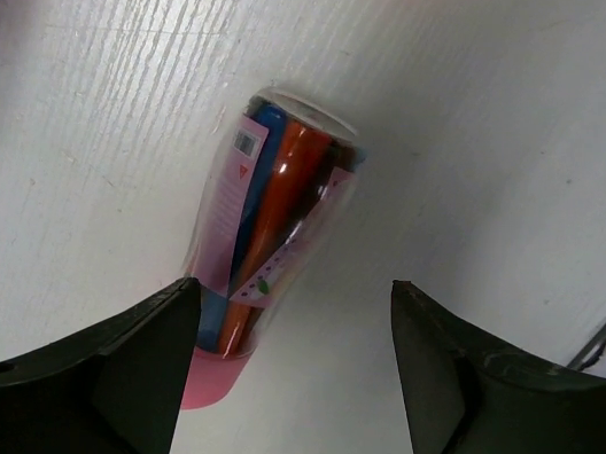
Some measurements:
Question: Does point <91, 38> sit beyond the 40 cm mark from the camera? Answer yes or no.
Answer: no

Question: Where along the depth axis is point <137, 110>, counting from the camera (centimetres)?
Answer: 17.3 cm

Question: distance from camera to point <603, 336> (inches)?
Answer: 8.8 in

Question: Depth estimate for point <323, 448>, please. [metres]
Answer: 0.245 m

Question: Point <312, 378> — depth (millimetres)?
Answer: 226 mm

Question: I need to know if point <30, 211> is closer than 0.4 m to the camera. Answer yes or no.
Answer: yes

